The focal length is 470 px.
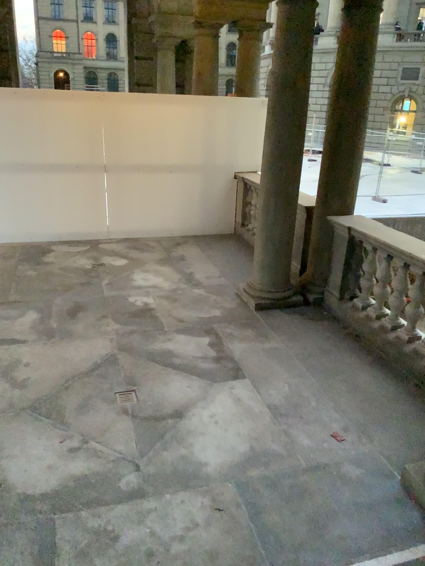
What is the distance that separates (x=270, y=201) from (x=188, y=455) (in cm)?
270

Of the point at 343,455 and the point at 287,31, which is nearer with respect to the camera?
the point at 343,455

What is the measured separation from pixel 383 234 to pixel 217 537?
2970 mm

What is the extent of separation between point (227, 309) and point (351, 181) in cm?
185

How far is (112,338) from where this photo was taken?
430 cm

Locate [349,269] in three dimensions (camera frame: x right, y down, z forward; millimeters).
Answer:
(1420, -73, 4828)

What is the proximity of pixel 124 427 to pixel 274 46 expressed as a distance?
3493 millimetres

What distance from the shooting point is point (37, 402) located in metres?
3.37

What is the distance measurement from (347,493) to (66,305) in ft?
10.8

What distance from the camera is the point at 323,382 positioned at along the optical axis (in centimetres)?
376

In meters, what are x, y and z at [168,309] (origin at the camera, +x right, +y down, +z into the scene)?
(-0.45, 0.34, 4.87)

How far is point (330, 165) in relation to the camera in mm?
4938

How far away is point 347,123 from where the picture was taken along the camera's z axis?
471cm

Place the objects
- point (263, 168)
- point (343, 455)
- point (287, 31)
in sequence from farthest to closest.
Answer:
point (263, 168) → point (287, 31) → point (343, 455)

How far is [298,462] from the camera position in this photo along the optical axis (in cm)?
291

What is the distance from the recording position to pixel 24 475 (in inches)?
107

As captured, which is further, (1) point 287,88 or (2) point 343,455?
(1) point 287,88

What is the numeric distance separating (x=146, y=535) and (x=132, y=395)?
1.23 meters

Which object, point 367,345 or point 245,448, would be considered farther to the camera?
point 367,345

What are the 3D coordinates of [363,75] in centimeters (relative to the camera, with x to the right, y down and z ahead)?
(144, -192, 447)

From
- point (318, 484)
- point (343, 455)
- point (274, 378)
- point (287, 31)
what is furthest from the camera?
point (287, 31)

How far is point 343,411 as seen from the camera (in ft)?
11.2

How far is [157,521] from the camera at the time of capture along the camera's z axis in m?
2.46
